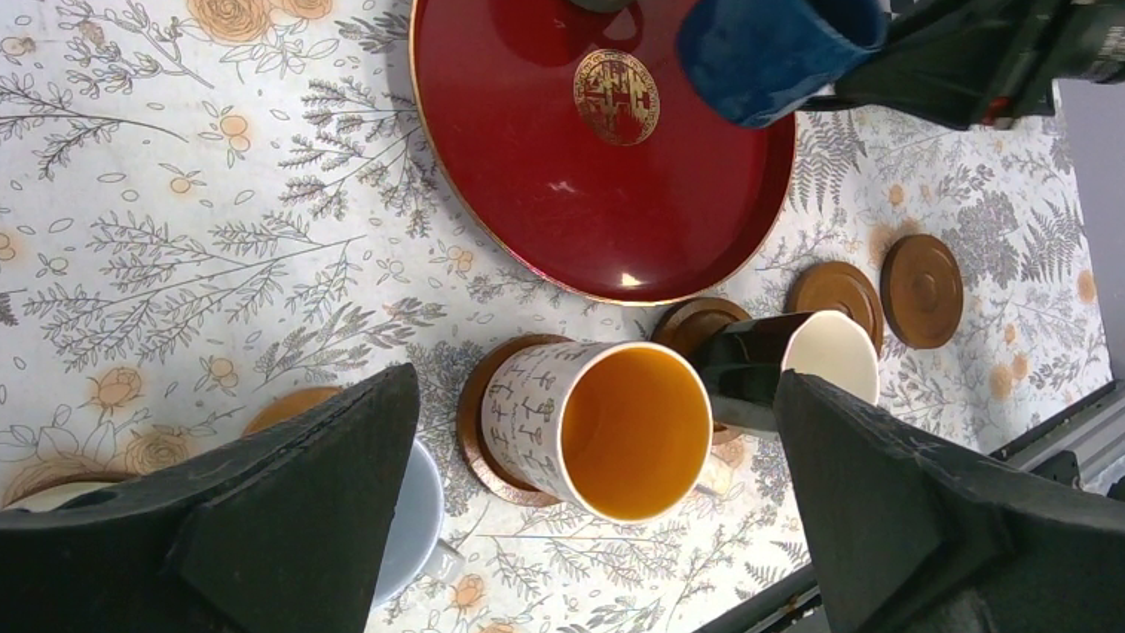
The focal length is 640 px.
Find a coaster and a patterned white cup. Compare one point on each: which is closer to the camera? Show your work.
Coaster: pixel (922, 283), depth: about 60.3 cm
Patterned white cup: pixel (598, 424), depth: about 39.8 cm
Compare the depths: 39.8 < 60.3
Closer to the camera: patterned white cup
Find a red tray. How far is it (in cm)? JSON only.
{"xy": [616, 183], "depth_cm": 45.1}
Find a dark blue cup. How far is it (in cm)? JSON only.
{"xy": [782, 27], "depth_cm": 32.2}
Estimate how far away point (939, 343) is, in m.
0.61
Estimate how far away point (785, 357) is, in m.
0.36
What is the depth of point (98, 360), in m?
0.31
